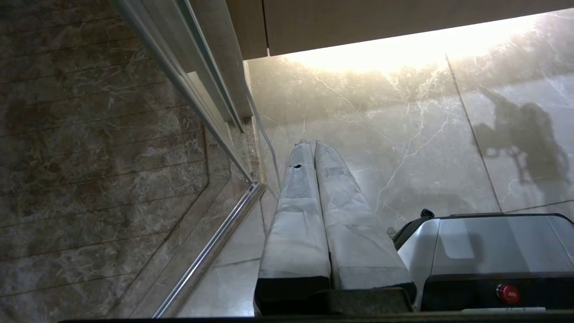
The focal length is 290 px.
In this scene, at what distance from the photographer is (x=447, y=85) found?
791 mm

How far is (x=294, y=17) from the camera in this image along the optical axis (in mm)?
495

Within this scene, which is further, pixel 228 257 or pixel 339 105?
pixel 339 105

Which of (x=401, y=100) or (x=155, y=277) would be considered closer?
(x=155, y=277)

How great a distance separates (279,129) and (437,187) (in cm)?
43.2

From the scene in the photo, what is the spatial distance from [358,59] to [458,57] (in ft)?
0.94

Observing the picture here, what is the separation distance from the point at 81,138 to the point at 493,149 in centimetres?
107.5

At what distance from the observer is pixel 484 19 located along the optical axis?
0.57 m

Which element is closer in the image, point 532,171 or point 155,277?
point 155,277

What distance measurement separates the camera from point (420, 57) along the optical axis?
0.81 m

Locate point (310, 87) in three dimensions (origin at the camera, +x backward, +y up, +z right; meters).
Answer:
(-0.802, 0.228, 0.081)

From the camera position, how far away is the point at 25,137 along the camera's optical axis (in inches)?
29.81

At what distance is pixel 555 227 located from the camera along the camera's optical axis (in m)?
0.46

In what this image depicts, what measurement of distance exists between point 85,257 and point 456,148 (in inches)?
37.28

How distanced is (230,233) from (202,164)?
19.0 centimetres

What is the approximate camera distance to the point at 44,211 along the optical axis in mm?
701

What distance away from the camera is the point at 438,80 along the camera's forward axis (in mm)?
796

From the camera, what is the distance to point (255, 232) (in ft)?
2.31

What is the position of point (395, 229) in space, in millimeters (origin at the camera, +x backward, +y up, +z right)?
(-704, -149, 279)

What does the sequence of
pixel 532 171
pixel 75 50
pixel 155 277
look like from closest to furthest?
pixel 155 277, pixel 532 171, pixel 75 50

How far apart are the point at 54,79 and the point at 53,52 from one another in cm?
9.0

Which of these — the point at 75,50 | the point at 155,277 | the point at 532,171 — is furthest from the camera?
the point at 75,50

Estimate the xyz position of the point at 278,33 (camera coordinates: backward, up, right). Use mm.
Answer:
(-530, 250, -5)
